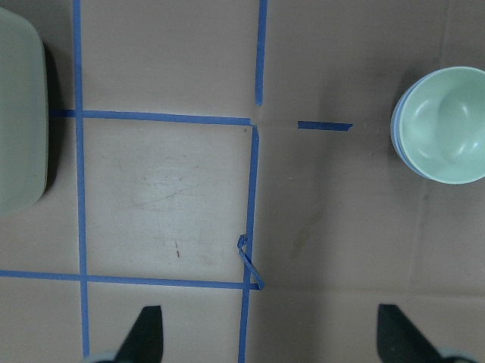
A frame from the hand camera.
Prompt: how much left or right till im lined up with the bowl at [438, 115]
Round it.
Response: Right by 24 cm

